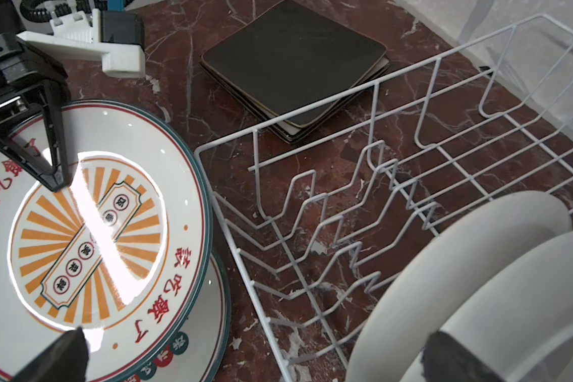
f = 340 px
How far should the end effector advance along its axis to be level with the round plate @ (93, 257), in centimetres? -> About 13.9 cm.
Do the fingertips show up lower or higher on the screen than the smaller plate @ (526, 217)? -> In the picture, the fingertips appear lower than the smaller plate @ (526, 217).
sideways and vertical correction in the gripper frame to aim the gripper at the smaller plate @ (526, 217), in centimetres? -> The gripper should go 16.1 cm right and 3.2 cm down.
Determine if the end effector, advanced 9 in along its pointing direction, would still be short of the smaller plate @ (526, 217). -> no
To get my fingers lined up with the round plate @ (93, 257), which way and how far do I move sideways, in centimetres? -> Estimate: 11.8 cm left.
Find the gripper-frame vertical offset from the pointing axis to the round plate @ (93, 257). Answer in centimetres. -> The TCP, moving up or down in the gripper's own frame to center on the round plate @ (93, 257), needs to go 9.8 cm down.
